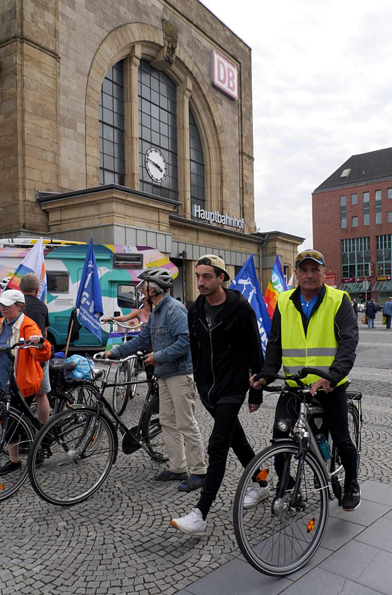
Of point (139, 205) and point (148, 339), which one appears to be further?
point (139, 205)

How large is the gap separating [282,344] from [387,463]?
85.8 inches

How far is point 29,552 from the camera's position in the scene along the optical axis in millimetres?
3135

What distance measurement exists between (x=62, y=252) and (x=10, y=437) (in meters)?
9.13

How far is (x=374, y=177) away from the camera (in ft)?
247

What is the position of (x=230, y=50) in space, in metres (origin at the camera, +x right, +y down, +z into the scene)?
(2.21, -15.87, 31.47)

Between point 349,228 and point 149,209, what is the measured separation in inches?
2480

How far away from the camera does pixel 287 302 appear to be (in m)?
3.32

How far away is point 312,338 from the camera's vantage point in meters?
3.19

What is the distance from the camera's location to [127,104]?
23.8m

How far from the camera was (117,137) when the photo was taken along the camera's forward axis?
23.9 meters

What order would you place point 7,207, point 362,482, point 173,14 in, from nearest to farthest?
point 362,482
point 7,207
point 173,14

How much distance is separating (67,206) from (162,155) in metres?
9.15

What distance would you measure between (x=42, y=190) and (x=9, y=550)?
17.9 m

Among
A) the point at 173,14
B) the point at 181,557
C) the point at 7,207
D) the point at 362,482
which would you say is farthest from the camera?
the point at 173,14

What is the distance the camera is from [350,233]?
76.8m

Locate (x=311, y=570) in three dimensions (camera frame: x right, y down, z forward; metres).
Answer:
(0.65, 1.54, 2.76)

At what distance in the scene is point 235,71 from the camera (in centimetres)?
3147

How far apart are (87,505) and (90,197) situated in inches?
639

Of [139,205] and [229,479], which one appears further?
[139,205]

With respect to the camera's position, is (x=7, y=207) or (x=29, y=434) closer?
(x=29, y=434)

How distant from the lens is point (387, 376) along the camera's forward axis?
32.8 feet

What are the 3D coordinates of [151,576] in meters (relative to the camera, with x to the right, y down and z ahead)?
(-0.25, 1.59, 2.79)
